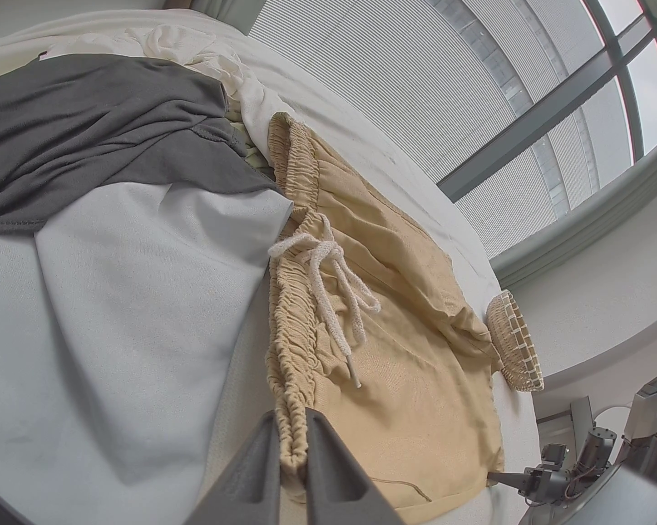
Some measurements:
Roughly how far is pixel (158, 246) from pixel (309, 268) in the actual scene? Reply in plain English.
The actual distance between pixel (158, 246) and pixel (309, 268) is close to 3.4 inches.
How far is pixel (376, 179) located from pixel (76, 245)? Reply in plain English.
The segment joining pixel (376, 179) and pixel (76, 245) has a length of 18.8 inches.
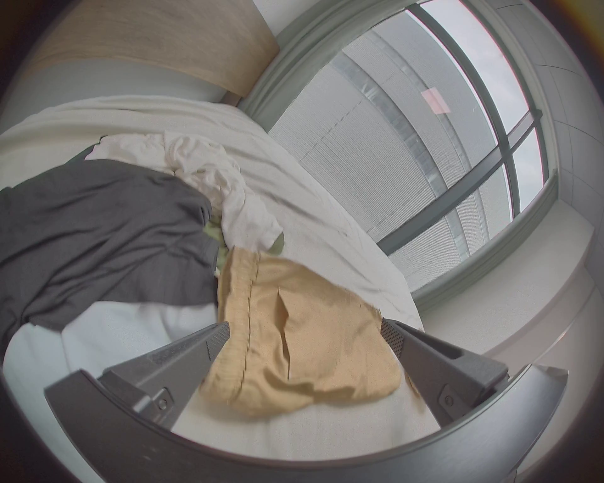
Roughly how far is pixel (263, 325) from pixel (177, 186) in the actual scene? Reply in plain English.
The actual distance between pixel (263, 325) and pixel (177, 186) is close to 7.6 inches.
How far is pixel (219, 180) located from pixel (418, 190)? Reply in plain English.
The segment joining pixel (219, 180) and pixel (418, 190) has a length of 55.9 inches.
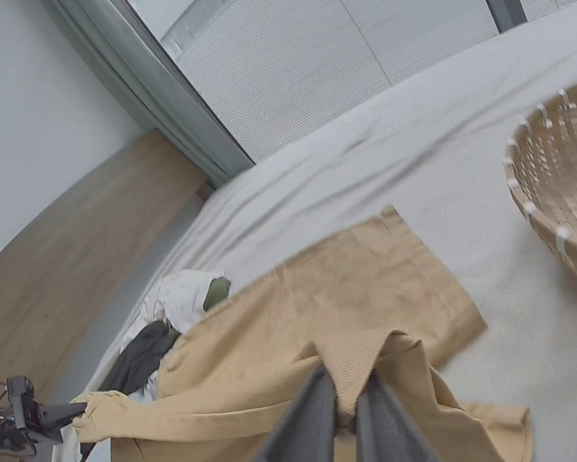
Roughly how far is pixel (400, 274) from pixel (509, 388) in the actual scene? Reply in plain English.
The actual distance between pixel (400, 274) and pixel (509, 388) is close to 6.3 inches.
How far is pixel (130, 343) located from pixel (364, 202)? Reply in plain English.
The segment joining pixel (130, 343) and pixel (364, 202) has a length of 22.9 inches.
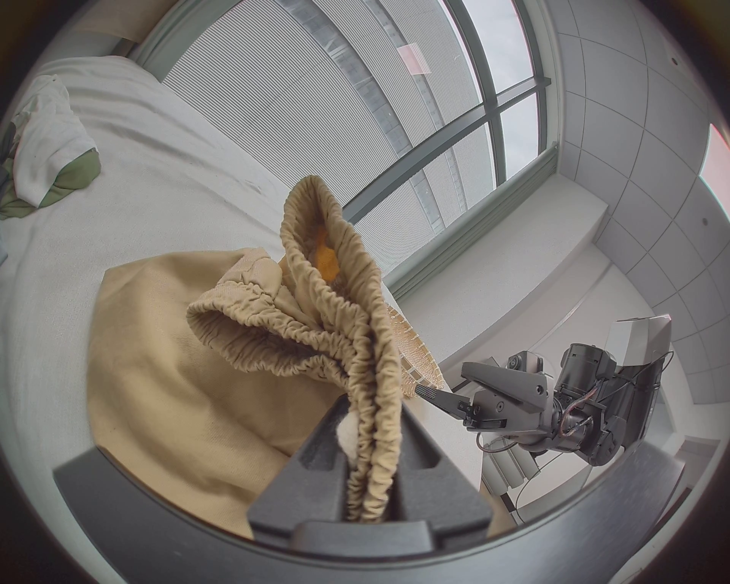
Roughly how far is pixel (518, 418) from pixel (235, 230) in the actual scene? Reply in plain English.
The actual distance between pixel (518, 418) and pixel (235, 230) is close to 17.9 inches.
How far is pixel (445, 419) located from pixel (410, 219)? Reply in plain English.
The segment joining pixel (445, 419) and pixel (410, 219) has a length of 54.5 inches.
